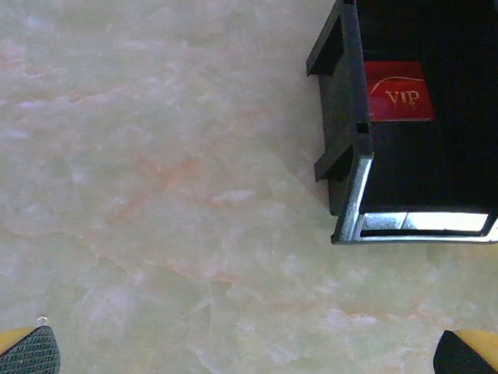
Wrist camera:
Query: Could you work out the 3D offset from the gripper's fingertips to the red card? Three numbers please, in centimetres, along the camera axes: x right, y down, z forward.
Result: 12.7, -12.0, 22.3
